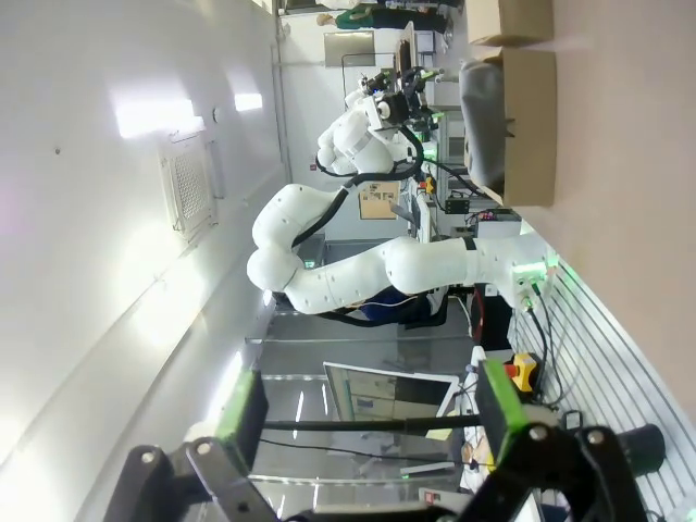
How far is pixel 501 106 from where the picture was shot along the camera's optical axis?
0.56 metres

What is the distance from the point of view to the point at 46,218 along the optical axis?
55.49 inches

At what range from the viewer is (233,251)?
374.2cm

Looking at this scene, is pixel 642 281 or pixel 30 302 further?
pixel 30 302

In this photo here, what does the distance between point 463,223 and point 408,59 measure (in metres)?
1.11

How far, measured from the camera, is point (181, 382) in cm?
264.1

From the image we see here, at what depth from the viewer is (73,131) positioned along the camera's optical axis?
154.7 centimetres

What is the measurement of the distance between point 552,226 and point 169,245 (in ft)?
8.46

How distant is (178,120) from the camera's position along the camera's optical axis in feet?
8.77

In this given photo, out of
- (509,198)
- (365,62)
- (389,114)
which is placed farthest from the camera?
(365,62)

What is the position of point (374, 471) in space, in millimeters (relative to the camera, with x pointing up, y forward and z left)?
(-1736, 3035, -226)

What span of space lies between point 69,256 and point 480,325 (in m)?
2.29

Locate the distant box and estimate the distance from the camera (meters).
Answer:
(530, 121), 0.497 meters

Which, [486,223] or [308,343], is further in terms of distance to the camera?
[308,343]

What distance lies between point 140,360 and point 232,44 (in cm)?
336.6

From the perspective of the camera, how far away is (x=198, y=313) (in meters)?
3.00

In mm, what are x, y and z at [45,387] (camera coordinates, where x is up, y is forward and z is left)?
(-539, 1331, 1371)

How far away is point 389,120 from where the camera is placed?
0.82 m
